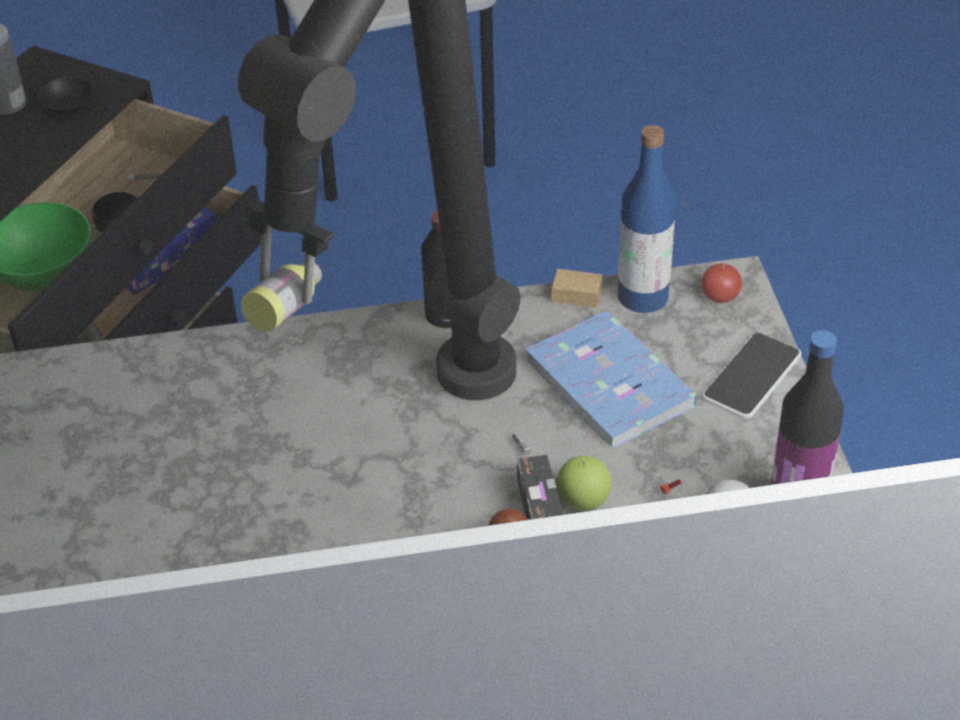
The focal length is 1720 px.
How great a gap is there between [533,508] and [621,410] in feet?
0.760

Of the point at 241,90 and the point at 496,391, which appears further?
the point at 496,391

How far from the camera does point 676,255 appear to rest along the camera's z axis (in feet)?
12.370

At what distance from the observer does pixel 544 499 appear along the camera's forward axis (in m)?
2.218

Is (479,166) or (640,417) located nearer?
(479,166)

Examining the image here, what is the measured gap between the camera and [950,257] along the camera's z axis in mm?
3745

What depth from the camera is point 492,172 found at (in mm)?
3995

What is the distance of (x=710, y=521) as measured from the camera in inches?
65.91

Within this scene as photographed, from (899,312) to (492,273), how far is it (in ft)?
5.212

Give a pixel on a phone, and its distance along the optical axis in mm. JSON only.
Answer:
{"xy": [751, 375], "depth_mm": 2423}

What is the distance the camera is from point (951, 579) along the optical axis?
1808 mm

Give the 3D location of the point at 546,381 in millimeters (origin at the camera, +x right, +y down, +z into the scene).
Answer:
(94, 30, 2436)

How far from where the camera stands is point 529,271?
3744 mm

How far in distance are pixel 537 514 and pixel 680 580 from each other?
48.7 cm

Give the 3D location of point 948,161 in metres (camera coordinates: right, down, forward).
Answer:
(1.083, -0.459, 3.985)

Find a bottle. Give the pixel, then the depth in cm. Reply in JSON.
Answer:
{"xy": [646, 230], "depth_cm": 242.2}

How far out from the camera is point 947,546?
5.795 feet

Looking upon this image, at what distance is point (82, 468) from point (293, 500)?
298mm

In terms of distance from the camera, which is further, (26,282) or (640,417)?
(26,282)
